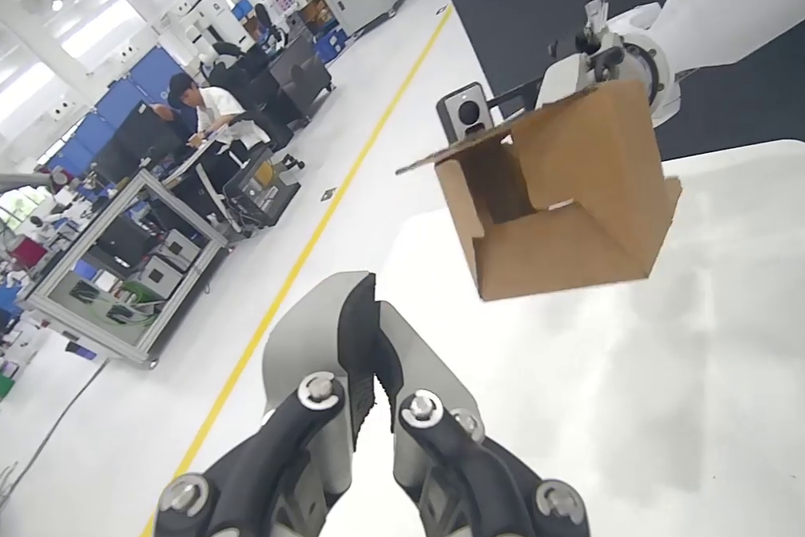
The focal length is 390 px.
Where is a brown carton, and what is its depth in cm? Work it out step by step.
Location: (562, 196)
Edges: (528, 112), (595, 284)
Apparent size = sqrt((595 - 528)^2 + (284 - 112)^2) = 185 px
Real size ≈ 7.9 cm
Depth = focal length * real size / apparent size = 390 * 7.9 / 185 = 16.7 cm
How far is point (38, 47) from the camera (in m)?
4.67
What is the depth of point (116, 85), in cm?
490.2
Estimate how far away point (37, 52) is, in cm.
466.2
